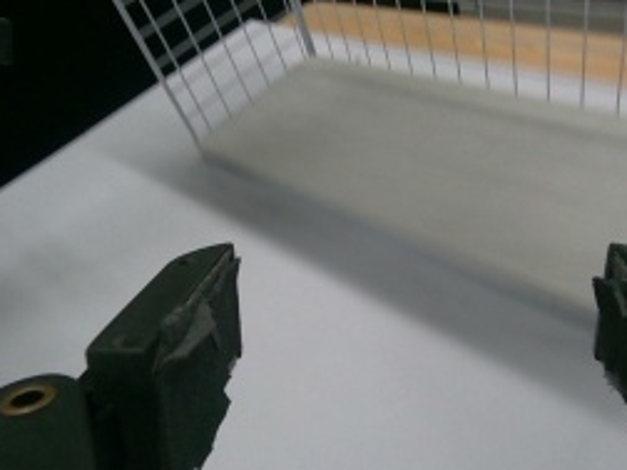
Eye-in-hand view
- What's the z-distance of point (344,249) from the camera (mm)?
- around 362 mm
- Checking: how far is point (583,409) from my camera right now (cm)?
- around 24.0 cm
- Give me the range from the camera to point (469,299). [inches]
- around 11.9 in
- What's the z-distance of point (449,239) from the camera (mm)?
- around 319 mm
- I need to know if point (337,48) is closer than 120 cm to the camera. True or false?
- true
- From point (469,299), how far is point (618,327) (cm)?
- around 22.1 cm
